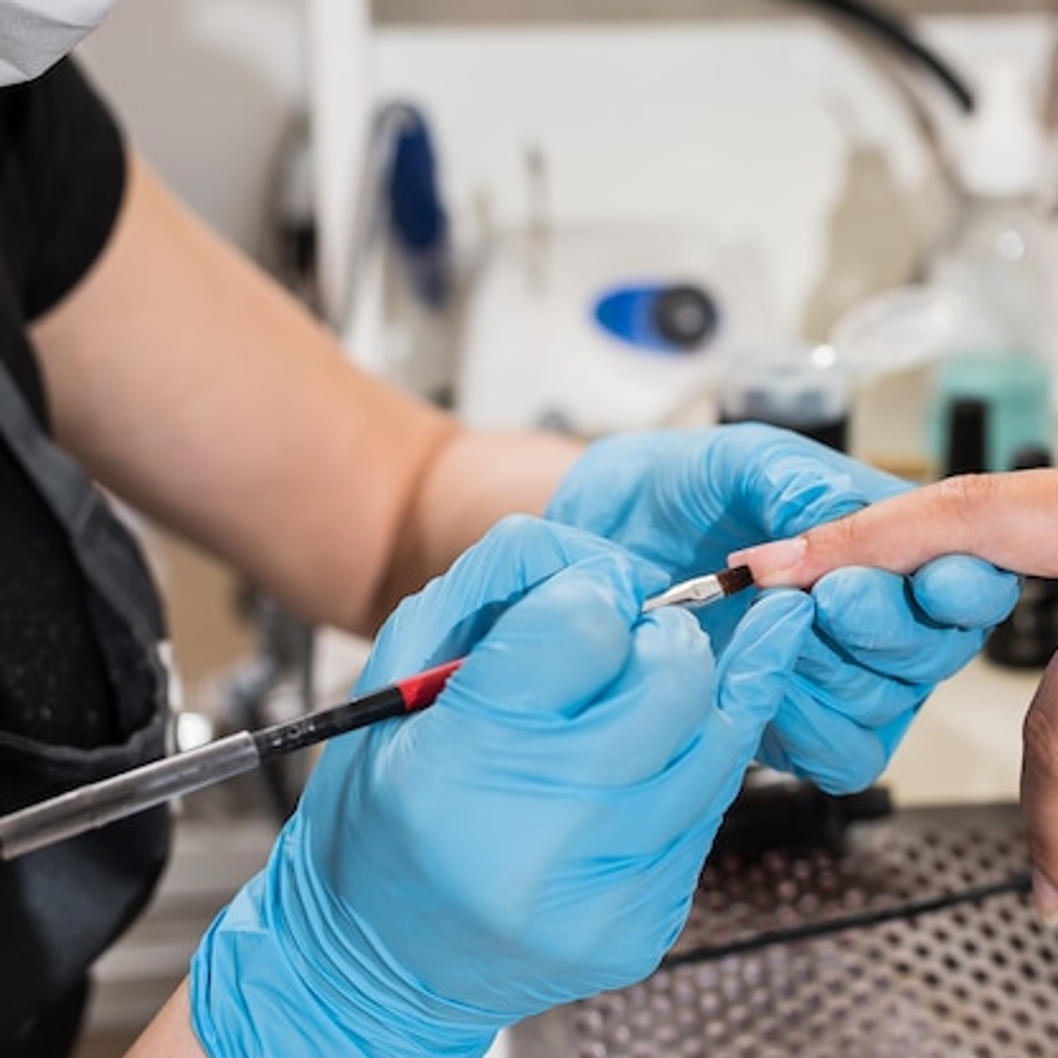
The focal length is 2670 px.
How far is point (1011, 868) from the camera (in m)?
0.850
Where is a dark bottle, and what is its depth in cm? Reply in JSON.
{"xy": [1031, 607], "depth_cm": 97.5}
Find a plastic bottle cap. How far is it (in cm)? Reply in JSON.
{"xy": [1003, 135], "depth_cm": 111.6}
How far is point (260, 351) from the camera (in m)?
1.001
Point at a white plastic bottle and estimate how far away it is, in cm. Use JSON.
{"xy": [998, 277], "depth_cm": 114.9}
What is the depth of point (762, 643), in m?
0.722
